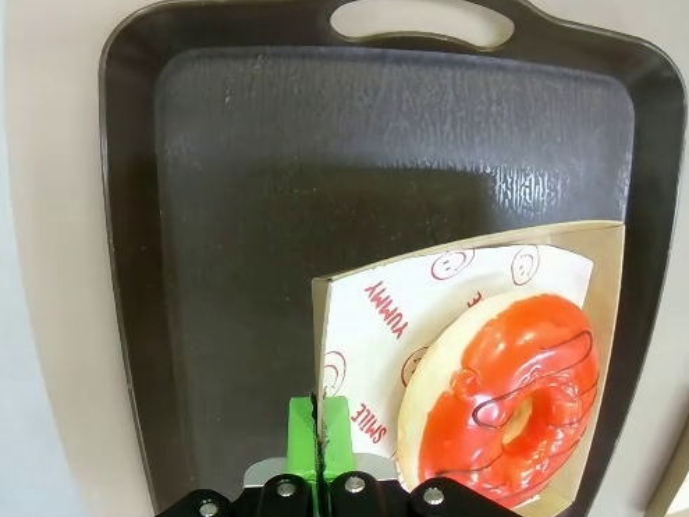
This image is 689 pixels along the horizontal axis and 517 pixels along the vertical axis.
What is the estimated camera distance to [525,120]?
0.784ft

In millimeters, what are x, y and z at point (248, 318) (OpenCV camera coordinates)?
(-50, 31, 260)

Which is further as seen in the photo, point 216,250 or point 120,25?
point 216,250

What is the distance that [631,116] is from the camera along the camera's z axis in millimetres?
241

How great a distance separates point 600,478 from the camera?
28.0cm

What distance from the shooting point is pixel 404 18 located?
0.724 feet

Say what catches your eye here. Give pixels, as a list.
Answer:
- glossy red donut (508, 399)
- paper-lined cardboard box (355, 315)

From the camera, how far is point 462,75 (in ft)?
0.758

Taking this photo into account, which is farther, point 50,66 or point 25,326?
point 25,326

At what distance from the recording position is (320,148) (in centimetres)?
23.6

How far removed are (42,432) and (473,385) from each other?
27.8cm

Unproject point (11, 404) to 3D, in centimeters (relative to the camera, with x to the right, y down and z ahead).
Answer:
(-21.6, 9.5, 26.9)

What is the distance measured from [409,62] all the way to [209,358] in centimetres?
18.5

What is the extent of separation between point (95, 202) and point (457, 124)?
18.7cm

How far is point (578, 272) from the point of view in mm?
181

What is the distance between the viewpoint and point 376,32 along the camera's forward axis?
0.222 meters

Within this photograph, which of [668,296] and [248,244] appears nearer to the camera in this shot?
[248,244]

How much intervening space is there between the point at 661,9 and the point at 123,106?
0.295 m
